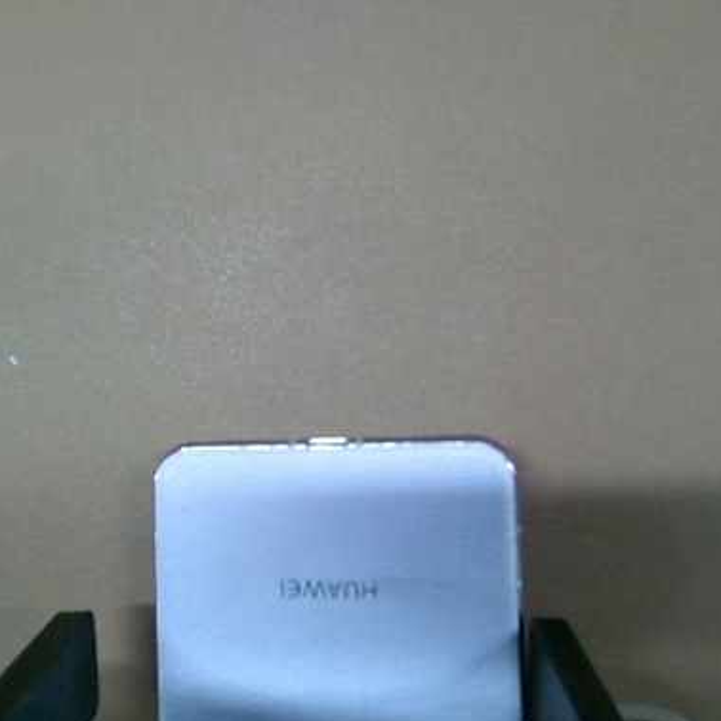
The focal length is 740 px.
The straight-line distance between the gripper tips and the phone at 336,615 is 22 mm.
